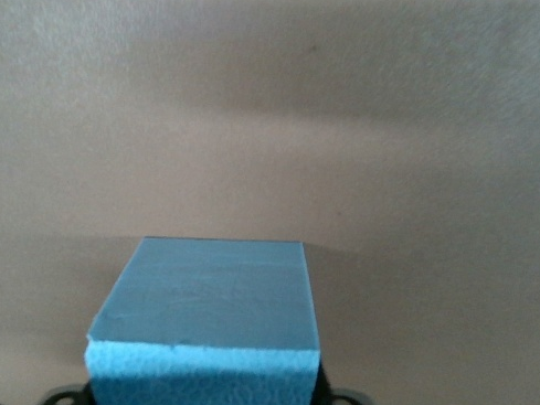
Operator: I'm checking: pixel (338,130) further than 0.3 m from the camera?
Robot: no
Operator: Where in the image can you see a blue block? If something is missing from the image, reply 'can't see it'.
Robot: (203,315)
